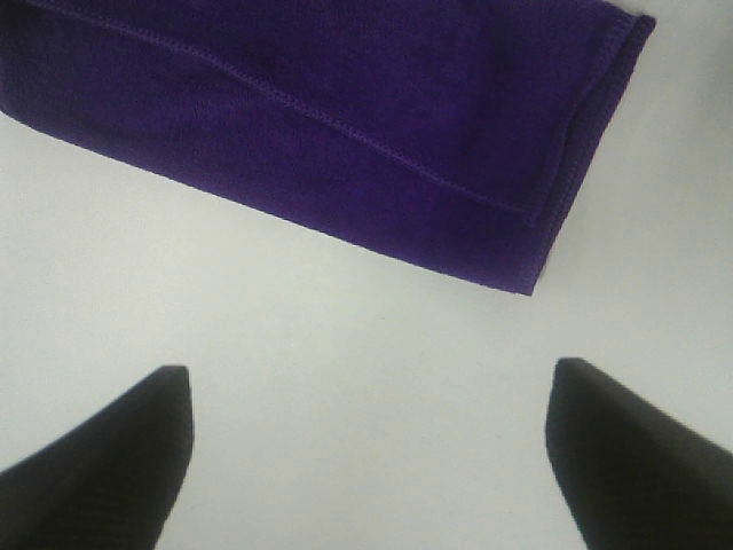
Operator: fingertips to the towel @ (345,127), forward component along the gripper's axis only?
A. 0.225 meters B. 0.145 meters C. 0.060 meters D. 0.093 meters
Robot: B
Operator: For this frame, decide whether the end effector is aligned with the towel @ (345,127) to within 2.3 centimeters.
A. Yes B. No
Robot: B
